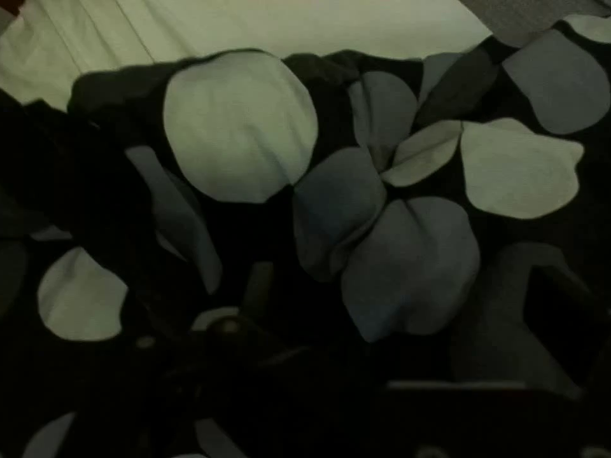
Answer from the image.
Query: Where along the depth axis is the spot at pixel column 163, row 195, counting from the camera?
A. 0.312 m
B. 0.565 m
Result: A
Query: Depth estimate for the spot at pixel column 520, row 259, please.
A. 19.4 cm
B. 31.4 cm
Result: B
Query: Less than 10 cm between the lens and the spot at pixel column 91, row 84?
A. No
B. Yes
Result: A
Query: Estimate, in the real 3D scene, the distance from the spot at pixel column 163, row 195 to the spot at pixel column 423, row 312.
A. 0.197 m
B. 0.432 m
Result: A
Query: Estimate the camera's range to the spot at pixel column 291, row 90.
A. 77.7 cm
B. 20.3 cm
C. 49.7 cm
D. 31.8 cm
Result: D
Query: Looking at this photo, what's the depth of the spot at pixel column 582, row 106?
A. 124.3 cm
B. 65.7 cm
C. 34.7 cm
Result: C
